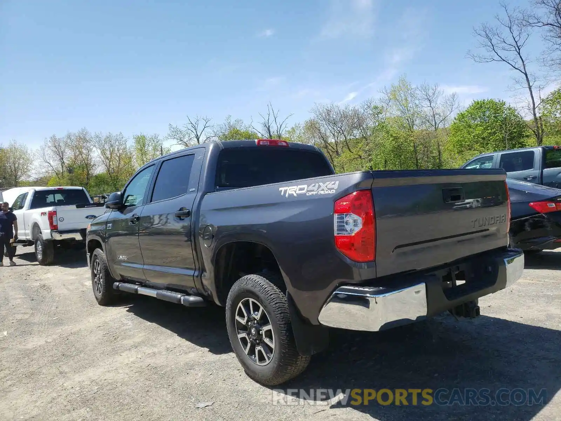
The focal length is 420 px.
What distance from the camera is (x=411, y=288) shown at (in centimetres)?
252

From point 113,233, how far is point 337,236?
156 inches

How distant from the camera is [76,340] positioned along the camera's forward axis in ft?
15.8

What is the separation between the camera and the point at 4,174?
62.8 meters

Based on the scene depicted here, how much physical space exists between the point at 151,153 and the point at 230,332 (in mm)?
60760

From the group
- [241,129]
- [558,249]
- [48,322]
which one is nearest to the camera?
[48,322]

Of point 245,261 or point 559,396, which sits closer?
point 559,396

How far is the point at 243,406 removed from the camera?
9.84 ft

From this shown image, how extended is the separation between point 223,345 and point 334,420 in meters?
1.81

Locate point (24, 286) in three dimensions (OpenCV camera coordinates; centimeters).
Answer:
(-518, 154, 848)

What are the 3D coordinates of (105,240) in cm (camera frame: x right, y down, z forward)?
(-244, 42, 584)

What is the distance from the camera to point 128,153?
63094 mm

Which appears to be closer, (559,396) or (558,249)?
(559,396)

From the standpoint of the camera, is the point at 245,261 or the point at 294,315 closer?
the point at 294,315

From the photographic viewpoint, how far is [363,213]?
2.54 meters

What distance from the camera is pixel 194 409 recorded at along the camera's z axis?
9.91 feet

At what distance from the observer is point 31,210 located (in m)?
11.5

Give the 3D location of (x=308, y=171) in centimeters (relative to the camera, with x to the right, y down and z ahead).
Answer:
(31, -44, 466)

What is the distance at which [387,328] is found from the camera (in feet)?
8.23

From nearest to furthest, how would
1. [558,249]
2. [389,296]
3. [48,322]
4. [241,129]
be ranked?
[389,296] → [48,322] → [558,249] → [241,129]

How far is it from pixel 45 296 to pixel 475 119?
42.7m

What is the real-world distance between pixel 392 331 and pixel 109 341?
3076 mm

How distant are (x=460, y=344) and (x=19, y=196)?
1353cm
